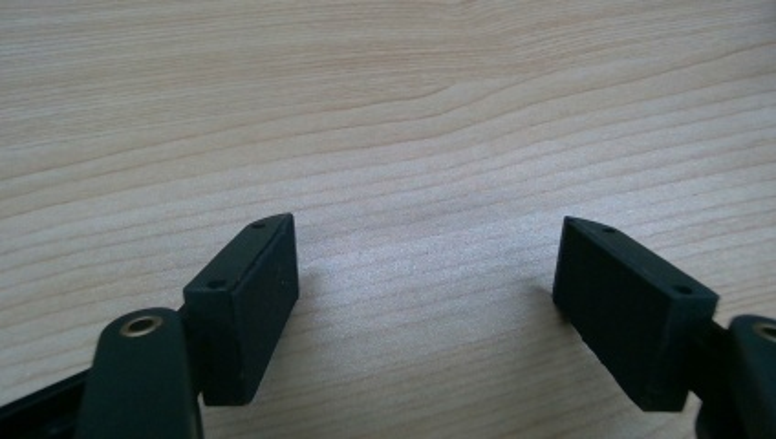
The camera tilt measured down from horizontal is 62°.
